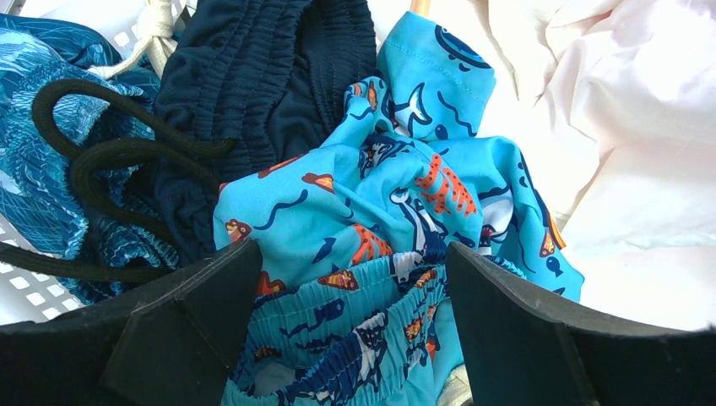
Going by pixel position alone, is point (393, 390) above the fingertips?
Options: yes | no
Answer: no
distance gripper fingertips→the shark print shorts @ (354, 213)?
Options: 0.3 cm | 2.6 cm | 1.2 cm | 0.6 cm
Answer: 2.6 cm
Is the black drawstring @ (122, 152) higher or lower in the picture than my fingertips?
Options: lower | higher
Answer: higher
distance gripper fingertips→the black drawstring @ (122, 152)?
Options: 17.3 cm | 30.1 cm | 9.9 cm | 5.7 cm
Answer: 9.9 cm
